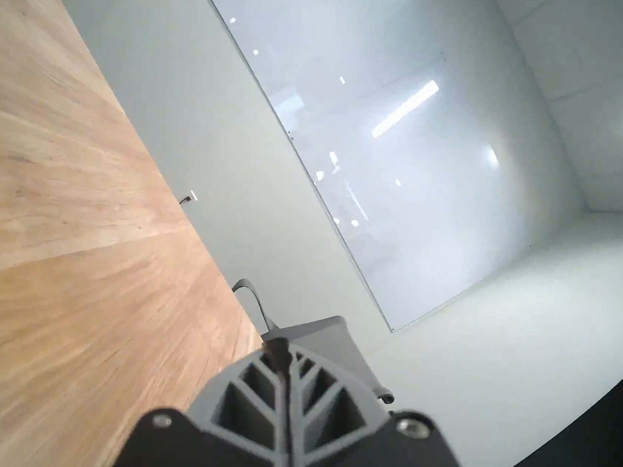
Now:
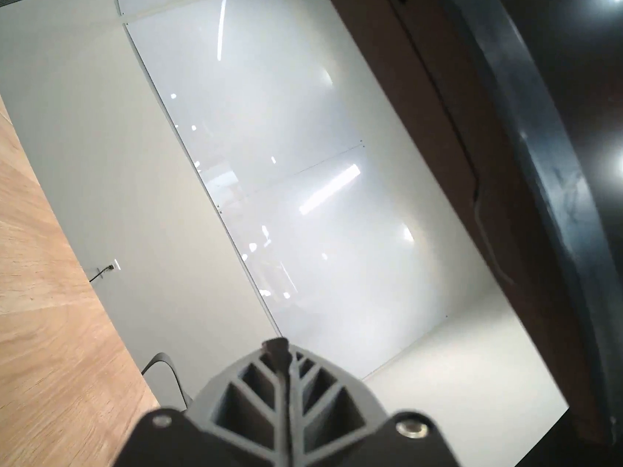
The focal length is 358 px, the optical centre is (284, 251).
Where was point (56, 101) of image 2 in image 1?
[119, 35]
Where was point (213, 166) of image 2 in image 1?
[278, 90]
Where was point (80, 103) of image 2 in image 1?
[142, 35]
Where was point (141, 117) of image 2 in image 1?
[205, 44]
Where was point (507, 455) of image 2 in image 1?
[586, 391]
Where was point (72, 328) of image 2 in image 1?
[177, 255]
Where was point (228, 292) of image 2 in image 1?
[301, 221]
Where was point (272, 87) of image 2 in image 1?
out of view
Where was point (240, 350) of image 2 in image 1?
[314, 278]
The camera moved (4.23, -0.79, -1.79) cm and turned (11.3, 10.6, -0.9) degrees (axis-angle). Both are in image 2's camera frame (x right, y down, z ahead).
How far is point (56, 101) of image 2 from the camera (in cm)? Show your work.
Same point in image 1: (119, 35)
Lens distortion: too large to triangulate
Estimated depth: about 215.3 cm
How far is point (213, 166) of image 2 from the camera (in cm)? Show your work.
Same point in image 1: (278, 90)
Lens distortion: small
Without the rotation = (278, 90) rotated by (-11.3, -10.6, 0.9) degrees = (215, 166)
Disparity in x = 215 - 213 = 2 px, too small to triangulate
Estimated depth: about 236.2 cm
